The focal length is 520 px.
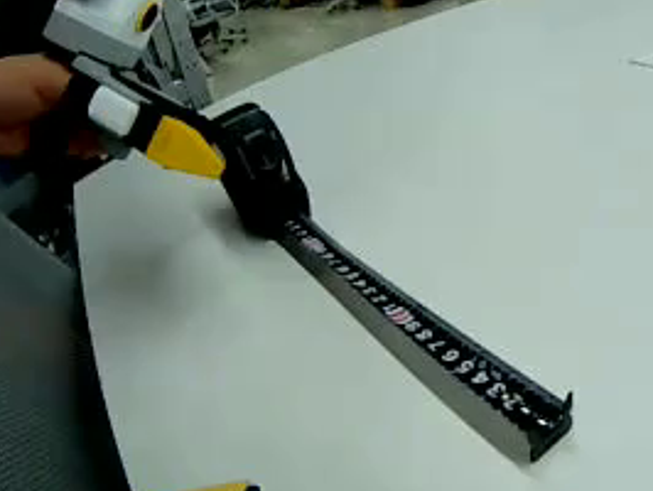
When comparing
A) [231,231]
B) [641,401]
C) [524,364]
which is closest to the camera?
[641,401]

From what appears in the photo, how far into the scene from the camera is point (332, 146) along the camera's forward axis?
0.473m

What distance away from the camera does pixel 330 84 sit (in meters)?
0.633

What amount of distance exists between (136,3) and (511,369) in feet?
1.074

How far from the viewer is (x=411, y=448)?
20.6 cm

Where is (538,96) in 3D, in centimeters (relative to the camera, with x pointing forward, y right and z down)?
(44.2, 19.3, -14.1)

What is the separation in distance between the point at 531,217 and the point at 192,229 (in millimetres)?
271

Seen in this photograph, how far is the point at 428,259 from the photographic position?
30.3 cm

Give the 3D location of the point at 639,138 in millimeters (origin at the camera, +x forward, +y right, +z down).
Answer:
(339, 235, -85)

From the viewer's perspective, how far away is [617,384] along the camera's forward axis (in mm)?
192

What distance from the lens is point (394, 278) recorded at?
29.8cm

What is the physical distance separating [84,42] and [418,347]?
0.285 metres

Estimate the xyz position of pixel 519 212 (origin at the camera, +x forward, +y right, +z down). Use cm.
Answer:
(31.1, 12.1, -2.1)

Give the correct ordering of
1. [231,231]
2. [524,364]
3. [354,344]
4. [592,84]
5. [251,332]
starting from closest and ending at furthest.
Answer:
[524,364], [354,344], [251,332], [231,231], [592,84]

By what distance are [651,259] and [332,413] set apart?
0.613 ft

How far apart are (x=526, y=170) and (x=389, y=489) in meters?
0.247

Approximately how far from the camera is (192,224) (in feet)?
1.428

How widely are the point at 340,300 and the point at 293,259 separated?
6.3cm

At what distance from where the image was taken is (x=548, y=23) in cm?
64.3

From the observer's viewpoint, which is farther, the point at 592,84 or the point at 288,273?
the point at 592,84

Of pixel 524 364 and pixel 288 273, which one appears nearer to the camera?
pixel 524 364

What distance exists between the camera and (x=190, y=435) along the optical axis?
251 mm

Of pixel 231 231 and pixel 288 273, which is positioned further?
pixel 231 231
